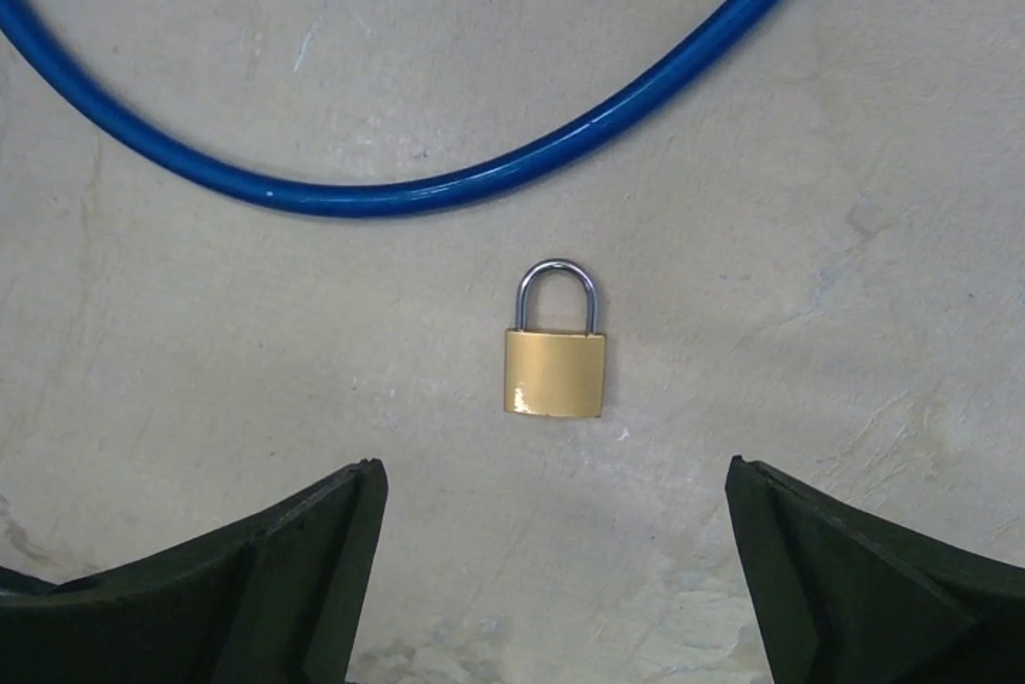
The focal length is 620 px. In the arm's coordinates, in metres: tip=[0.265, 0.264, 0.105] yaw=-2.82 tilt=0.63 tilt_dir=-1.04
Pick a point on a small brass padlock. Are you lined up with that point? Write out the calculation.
Small brass padlock: pixel (555, 359)
Spot straight below the gripper: (590, 378)
Gap right in the image ≈ -0.014 m
Gap up in the image ≈ 0.007 m
Image right, in the arm's axes = (cos(yaw), sin(yaw)) = (cos(-2.82), sin(-2.82)) = (-0.949, -0.316)
Image up, in the arm's axes = (-sin(yaw), cos(yaw)) = (0.316, -0.949)
Move = gap right · image right + gap up · image up = -0.014 · (-0.949, -0.316) + 0.007 · (0.316, -0.949) = (0.015, -0.002) m
Goal = tip + move = (0.265, 0.264) + (0.015, -0.002) = (0.280, 0.262) m
Distance to move = √(0.015² + (-0.002)²) = 0.015 m
Lined up (within 0.02 m)? 0.015 < 0.02, so yes
